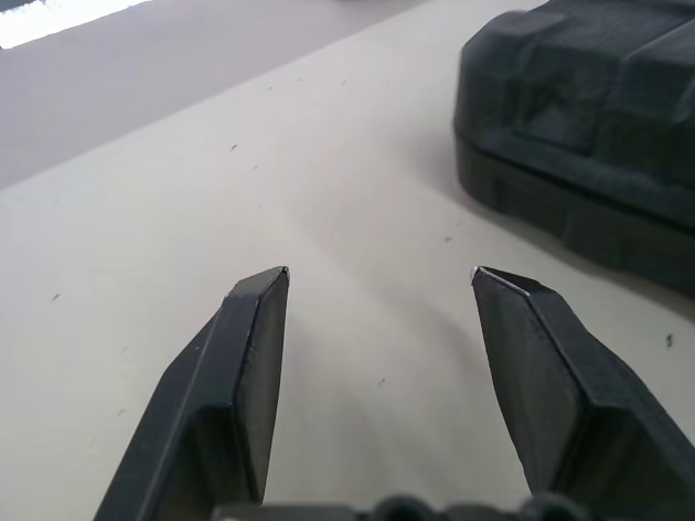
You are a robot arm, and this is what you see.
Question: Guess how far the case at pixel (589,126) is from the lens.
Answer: 12.9 cm

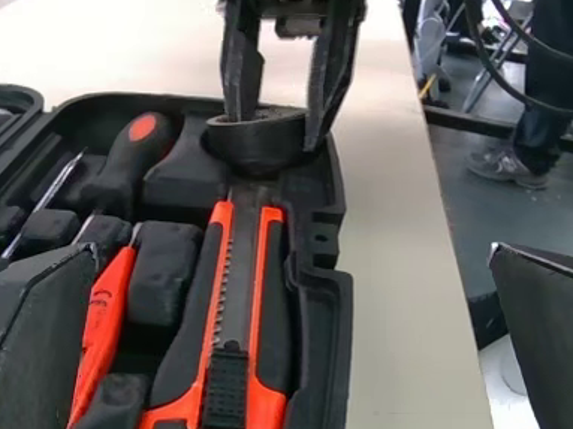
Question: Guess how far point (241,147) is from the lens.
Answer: 26.6 cm

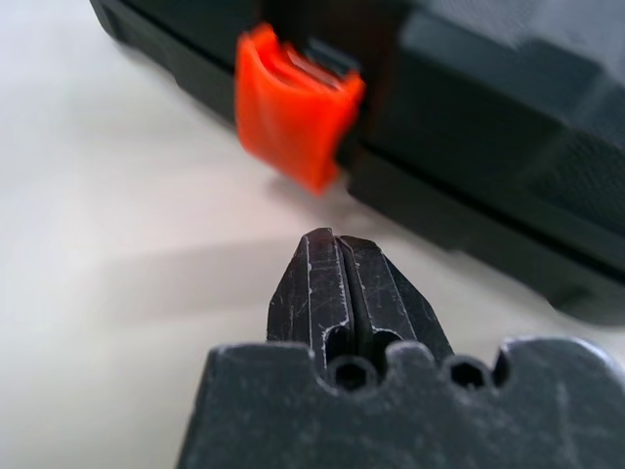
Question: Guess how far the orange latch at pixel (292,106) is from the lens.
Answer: 8.7 cm

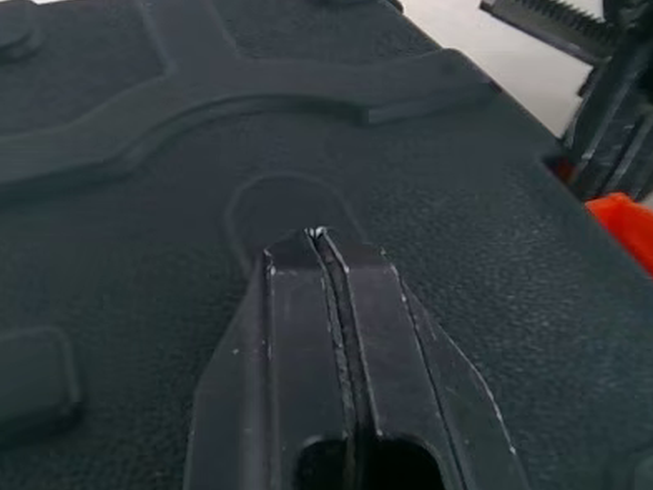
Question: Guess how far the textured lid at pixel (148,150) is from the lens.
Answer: 12.5 cm

